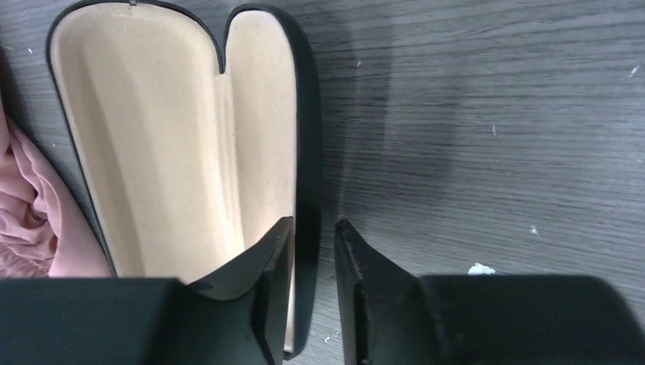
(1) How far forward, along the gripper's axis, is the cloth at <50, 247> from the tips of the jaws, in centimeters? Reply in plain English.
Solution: The forward offset of the cloth at <50, 247> from the gripper's fingertips along the gripper's axis is 5.5 cm.
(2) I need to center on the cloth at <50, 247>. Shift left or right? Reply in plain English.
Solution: To bring the tool in line with the cloth at <50, 247>, nudge it left.
